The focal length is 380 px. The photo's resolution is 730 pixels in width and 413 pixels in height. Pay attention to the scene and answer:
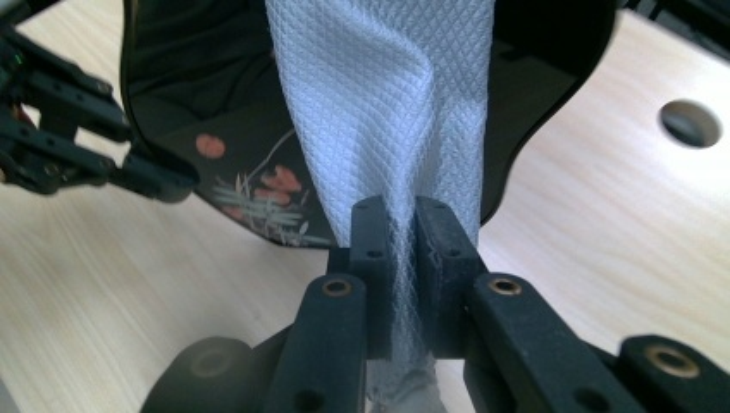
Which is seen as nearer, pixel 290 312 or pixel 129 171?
pixel 129 171

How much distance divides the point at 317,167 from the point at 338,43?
3.4 cm

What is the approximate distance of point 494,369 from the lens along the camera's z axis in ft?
0.215

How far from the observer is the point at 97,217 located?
1.001 feet

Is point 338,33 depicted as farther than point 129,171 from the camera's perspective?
No

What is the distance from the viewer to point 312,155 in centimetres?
10.9

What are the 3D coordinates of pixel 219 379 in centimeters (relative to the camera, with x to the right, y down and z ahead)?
(-2.0, 2.4, 5.2)

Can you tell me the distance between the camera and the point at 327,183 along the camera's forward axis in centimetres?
10.7

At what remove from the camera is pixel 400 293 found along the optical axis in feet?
0.303

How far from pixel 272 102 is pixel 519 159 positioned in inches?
8.88

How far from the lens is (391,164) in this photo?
0.097 m

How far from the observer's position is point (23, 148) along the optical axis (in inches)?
6.86

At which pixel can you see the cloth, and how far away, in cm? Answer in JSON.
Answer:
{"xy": [388, 110], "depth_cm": 9.9}

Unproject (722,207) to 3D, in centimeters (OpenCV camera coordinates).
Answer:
(28.4, 0.1, 29.5)

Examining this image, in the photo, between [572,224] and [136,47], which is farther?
[572,224]

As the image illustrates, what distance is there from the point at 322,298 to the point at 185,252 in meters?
0.263

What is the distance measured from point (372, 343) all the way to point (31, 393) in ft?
1.005

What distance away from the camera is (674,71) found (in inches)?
13.63
